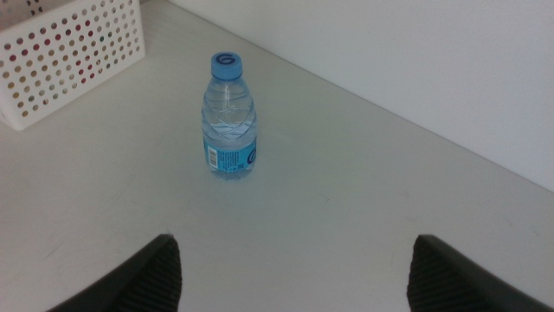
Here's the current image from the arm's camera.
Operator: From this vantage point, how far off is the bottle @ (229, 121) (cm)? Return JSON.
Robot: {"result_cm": 42.7}
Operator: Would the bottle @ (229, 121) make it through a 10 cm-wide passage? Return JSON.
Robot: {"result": true}
